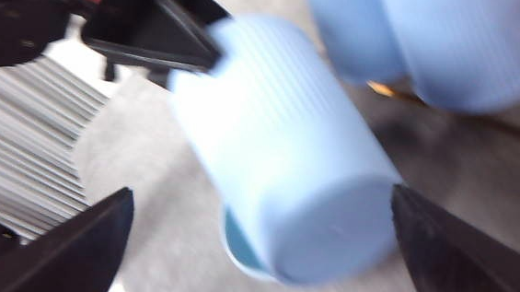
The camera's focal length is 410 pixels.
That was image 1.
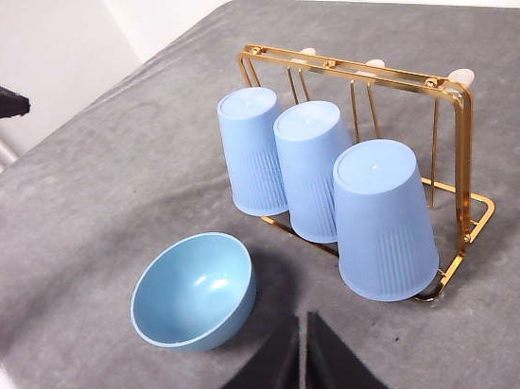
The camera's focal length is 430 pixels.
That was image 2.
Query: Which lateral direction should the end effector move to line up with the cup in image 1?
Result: Right.
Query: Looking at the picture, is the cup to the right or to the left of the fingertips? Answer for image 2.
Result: Right.
